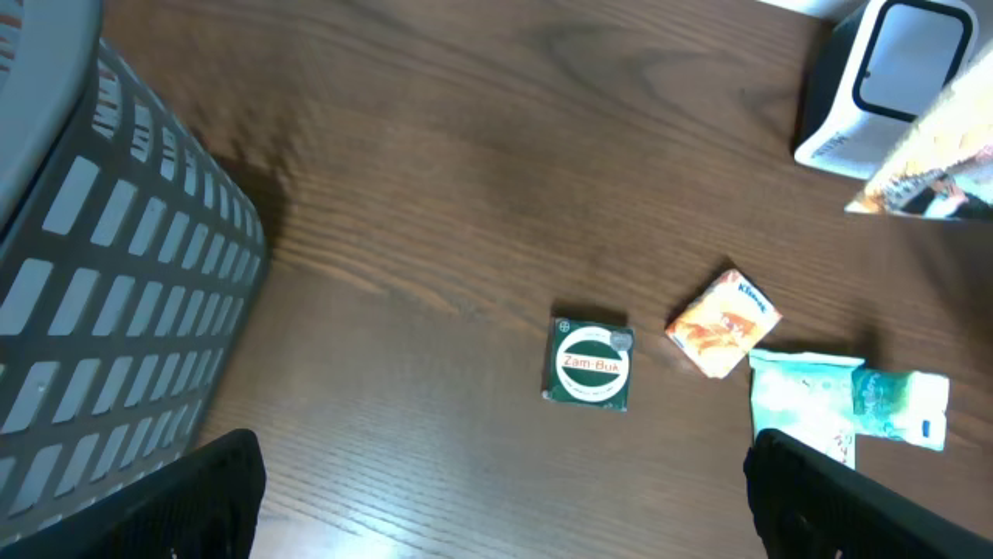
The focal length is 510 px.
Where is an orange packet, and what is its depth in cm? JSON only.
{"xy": [730, 319], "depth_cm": 38.9}
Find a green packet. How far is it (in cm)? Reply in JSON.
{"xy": [812, 387], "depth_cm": 38.6}
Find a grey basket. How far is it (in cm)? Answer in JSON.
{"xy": [132, 243], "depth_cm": 21.2}
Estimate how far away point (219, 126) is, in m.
0.419
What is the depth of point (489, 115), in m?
0.434
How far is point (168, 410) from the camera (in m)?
0.311
